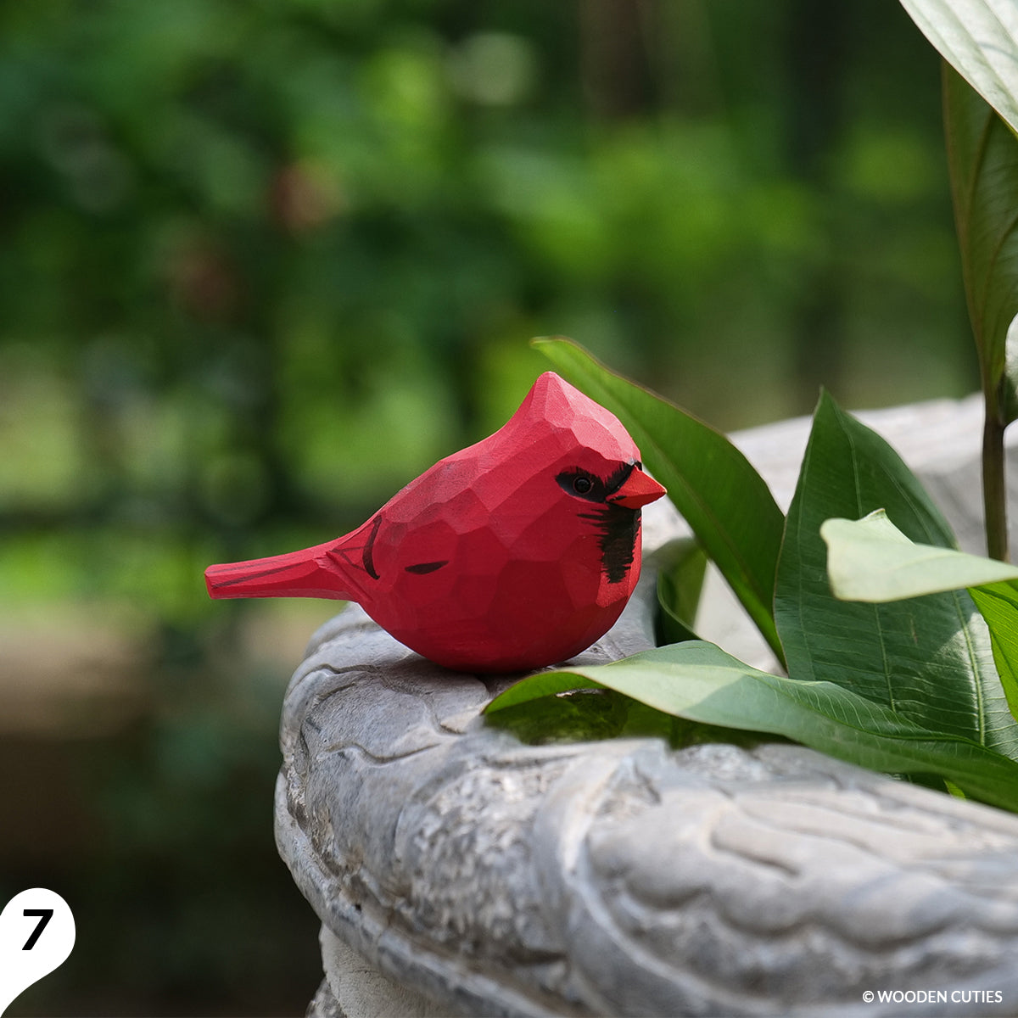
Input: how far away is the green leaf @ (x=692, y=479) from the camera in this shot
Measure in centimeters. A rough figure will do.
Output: Roughly 43 cm.
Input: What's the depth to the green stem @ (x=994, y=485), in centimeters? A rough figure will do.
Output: It's about 43 cm away.
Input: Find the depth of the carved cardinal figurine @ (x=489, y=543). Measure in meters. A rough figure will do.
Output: About 0.37 m.
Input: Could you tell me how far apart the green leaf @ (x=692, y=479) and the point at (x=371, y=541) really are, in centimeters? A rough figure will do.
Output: ~9 cm
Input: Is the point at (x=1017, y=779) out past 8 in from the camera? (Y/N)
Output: Y
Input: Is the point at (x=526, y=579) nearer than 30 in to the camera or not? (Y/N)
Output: Y
